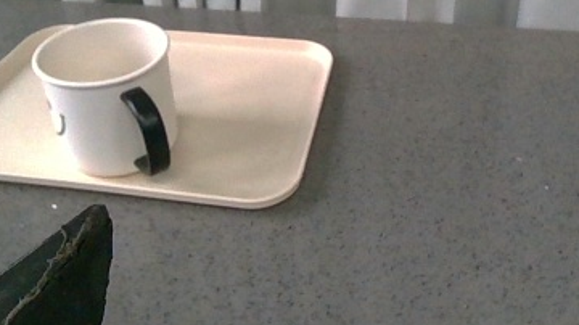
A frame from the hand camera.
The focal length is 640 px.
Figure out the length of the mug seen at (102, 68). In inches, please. The overall length of the mug seen at (102, 68) works out to 4.8 in.
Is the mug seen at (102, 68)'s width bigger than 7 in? No.
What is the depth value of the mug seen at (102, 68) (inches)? The depth of the mug seen at (102, 68) is 19.8 in.
